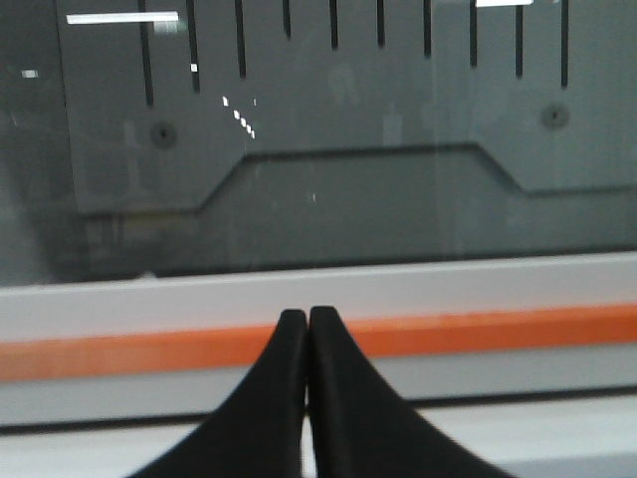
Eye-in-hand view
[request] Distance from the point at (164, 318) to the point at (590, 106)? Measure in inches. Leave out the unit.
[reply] 39.6
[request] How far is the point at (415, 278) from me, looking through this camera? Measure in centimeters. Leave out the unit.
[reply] 37.7
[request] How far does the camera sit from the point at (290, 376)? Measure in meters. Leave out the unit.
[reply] 0.085
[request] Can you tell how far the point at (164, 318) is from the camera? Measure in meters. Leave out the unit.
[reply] 0.375
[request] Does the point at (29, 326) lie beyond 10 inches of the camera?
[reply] Yes
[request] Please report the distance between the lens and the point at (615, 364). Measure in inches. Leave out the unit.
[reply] 14.9
